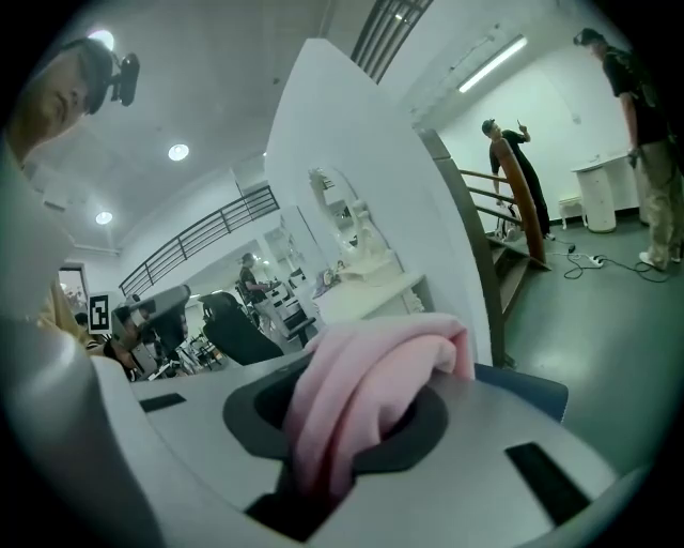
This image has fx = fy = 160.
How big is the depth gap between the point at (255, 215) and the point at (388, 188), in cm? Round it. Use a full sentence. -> Compared with the point at (388, 188), the point at (255, 215) is farther from the lens by 380 cm.
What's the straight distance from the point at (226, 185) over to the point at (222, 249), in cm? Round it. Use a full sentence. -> Taking depth into account, the point at (226, 185) and the point at (222, 249) are 224 cm apart.
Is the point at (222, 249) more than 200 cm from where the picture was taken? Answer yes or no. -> yes
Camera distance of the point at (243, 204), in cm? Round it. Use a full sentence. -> The distance from the camera to the point at (243, 204) is 433 cm.
